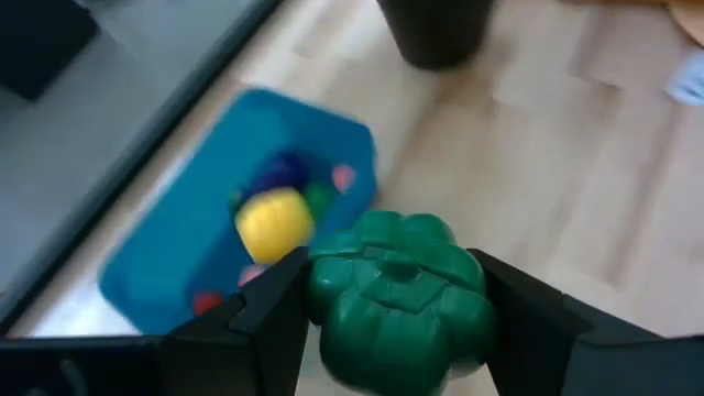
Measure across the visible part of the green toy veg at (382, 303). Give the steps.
True size ~ 4.3 cm
Edges: (309, 303), (492, 303)
Apparent size = 492 - 309 = 183 px
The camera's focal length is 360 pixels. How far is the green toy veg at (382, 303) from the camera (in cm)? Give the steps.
Depth = focal length * true size / apparent size = 360 * 4.3 / 183 = 8.5 cm
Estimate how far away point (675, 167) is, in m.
0.255
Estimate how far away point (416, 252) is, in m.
0.088
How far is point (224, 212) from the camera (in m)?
0.316
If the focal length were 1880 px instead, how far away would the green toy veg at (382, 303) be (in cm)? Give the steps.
Depth = focal length * true size / apparent size = 1880 * 4.3 / 183 = 44.2 cm
